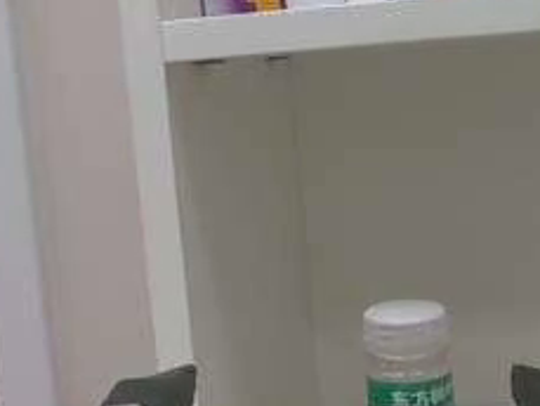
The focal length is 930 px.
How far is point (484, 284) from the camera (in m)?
0.638
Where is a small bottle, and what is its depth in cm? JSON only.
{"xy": [404, 331], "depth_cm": 42.9}
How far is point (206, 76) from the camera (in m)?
0.467
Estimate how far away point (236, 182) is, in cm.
51.2
